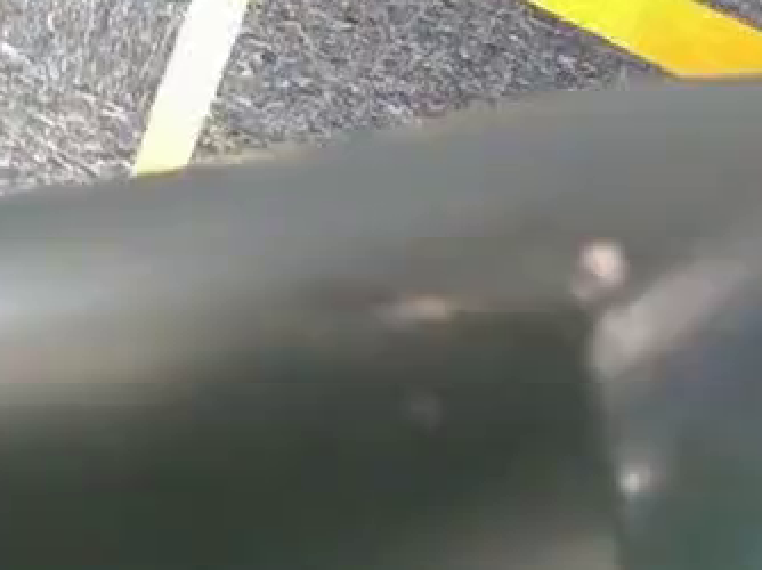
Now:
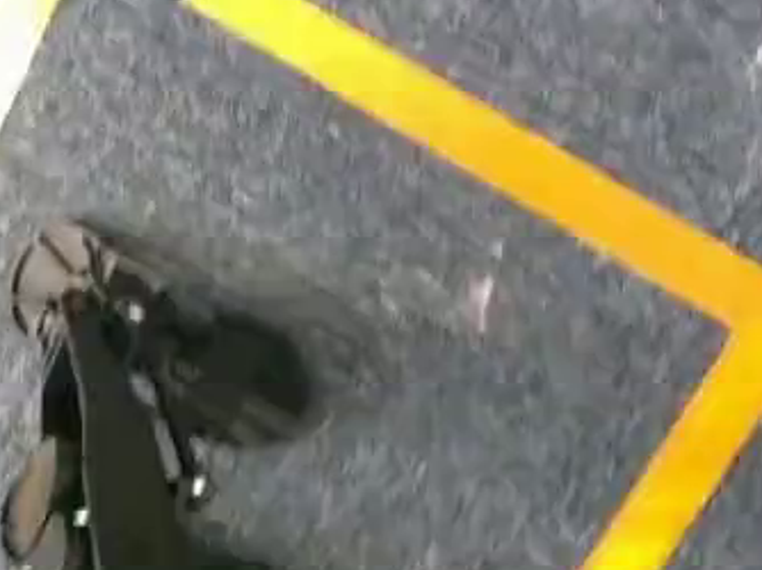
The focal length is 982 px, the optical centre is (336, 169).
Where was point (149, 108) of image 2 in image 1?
[366, 52]
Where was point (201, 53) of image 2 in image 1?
out of view
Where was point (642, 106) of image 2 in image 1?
out of view
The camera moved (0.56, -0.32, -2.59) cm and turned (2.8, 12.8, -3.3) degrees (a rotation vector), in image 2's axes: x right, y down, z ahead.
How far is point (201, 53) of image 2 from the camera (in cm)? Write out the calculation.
Same point in image 1: out of view, so can't triangulate
Estimated depth: about 41.4 cm
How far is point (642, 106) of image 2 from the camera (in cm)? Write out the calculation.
Same point in image 1: out of view, so can't triangulate
Estimated depth: about 40.7 cm
